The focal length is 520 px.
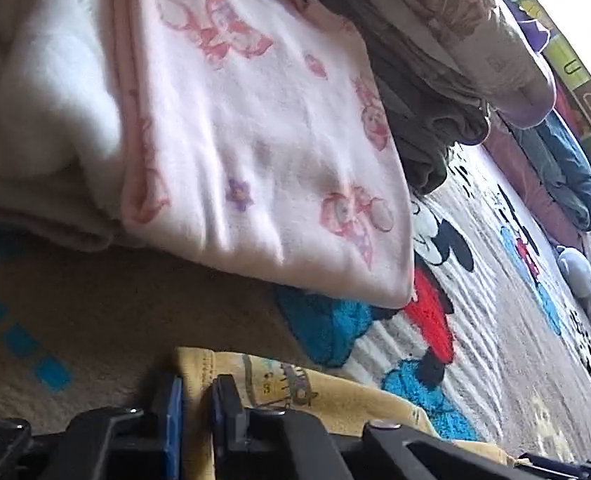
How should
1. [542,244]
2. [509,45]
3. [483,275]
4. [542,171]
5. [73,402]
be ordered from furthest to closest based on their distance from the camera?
[542,171], [542,244], [483,275], [509,45], [73,402]

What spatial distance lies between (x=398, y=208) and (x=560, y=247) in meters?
1.088

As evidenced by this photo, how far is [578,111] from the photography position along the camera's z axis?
1558mm

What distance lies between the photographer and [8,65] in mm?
112

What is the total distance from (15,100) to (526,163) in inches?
51.71

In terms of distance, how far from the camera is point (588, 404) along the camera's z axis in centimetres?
65.3

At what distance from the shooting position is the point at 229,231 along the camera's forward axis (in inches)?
6.40

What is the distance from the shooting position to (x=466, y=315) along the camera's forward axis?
0.403 m

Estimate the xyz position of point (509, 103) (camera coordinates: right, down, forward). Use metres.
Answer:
(0.185, -0.114, 0.407)

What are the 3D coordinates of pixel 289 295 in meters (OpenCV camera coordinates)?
(-0.002, 0.024, 0.234)

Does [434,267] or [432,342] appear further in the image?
[434,267]

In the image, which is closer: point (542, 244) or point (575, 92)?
point (542, 244)

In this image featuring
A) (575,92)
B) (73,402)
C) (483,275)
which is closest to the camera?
(73,402)

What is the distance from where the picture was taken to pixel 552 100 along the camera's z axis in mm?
407

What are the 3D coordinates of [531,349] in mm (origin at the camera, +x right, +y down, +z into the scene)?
(260, 112, 519)

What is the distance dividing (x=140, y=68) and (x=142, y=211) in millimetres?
47

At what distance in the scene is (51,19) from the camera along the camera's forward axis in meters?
0.126

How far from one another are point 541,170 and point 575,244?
0.226m

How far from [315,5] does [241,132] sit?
0.151 m

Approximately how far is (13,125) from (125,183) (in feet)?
0.109

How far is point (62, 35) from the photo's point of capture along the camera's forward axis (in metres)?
0.126

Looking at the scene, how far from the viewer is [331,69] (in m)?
0.252

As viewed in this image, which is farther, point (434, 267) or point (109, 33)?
point (434, 267)
